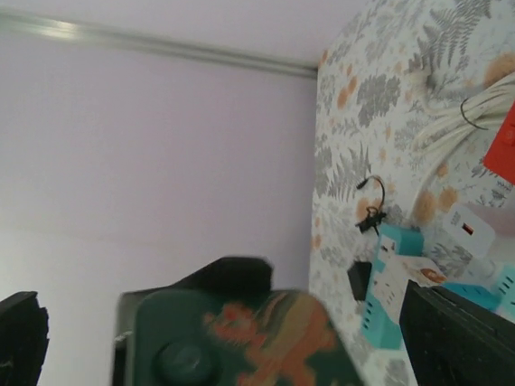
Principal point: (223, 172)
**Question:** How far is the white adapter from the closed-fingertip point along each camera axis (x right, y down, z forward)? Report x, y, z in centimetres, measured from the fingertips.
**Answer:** (19.8, 1.1, 21.6)

